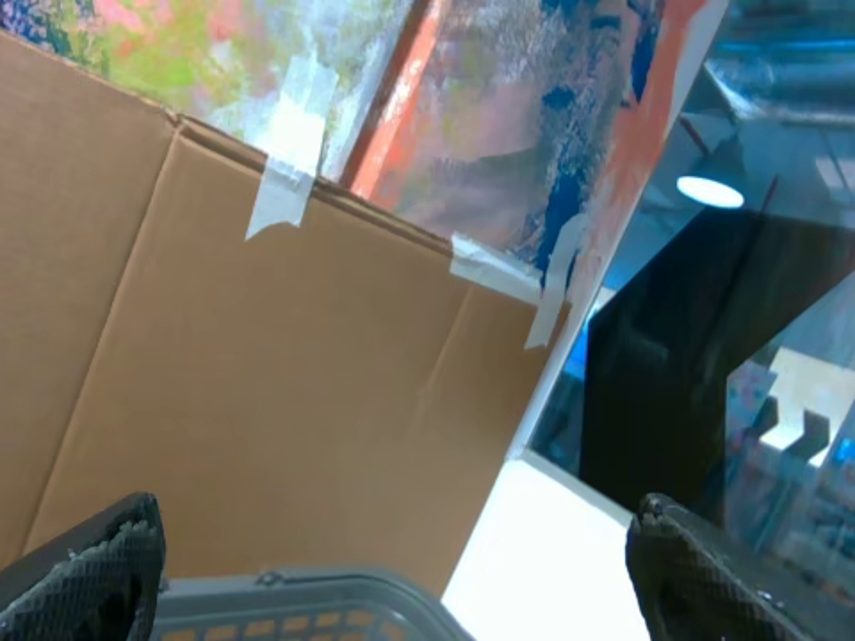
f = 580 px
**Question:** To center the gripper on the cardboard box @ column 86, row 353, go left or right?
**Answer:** Hmm, left.

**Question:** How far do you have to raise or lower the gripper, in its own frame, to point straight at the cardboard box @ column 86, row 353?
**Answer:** Move the gripper 0.146 m down.

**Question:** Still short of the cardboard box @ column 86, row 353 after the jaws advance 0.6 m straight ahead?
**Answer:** No.

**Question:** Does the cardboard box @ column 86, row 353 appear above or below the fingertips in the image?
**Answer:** In the image, the cardboard box @ column 86, row 353 is above the fingertips.

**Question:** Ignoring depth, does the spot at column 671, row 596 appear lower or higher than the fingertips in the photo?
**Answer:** The spot at column 671, row 596 is lower in the photo.

